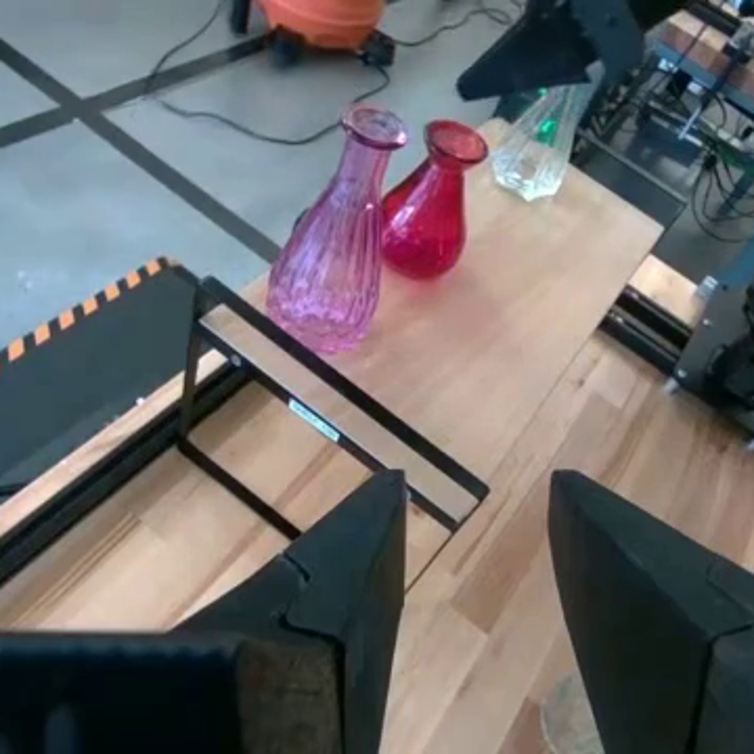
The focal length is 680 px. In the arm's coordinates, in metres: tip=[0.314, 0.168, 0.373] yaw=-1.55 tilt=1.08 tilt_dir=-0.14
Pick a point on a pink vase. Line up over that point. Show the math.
Pink vase: pixel (325, 271)
Spot straight below the gripper: below the image
Error right in the image ≈ -0.019 m
Error up in the image ≈ 0.247 m
Image right, in the arm's axes = (cos(yaw), sin(yaw)) = (cos(-1.55), sin(-1.55)) = (0.021, -1.000)
Image up, in the arm's axes = (-sin(yaw), cos(yaw)) = (1.000, 0.021)
Move = error right × image right + error up × image up = -0.019 × (0.021, -1.000) + 0.247 × (1.000, 0.021) = (0.247, 0.024) m
Goal = tip + move = (0.314, 0.168) + (0.247, 0.024) = (0.561, 0.192) m
Length of the move = √(0.247² + 0.024²) = 0.248 m
Lined up before moving (within 0.02 m)? 0.248 ≥ 0.02, so no
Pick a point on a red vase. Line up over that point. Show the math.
Red vase: pixel (424, 206)
Spot straight below the gripper: below the image
Error right in the image ≈ 0.039 m
Error up in the image ≈ 0.331 m
Image right, in the arm's axes = (cos(yaw), sin(yaw)) = (cos(-1.55), sin(-1.55)) = (0.021, -1.000)
Image up, in the arm's axes = (-sin(yaw), cos(yaw)) = (1.000, 0.021)
Move = error right × image right + error up × image up = 0.039 × (0.021, -1.000) + 0.331 × (1.000, 0.021) = (0.332, -0.032) m
Goal = tip + move = (0.314, 0.168) + (0.332, -0.032) = (0.646, 0.136) m
Length of the move = √(0.332² + (-0.032)²) = 0.334 m
Lined up before moving (within 0.02 m)? 0.334 ≥ 0.02, so no
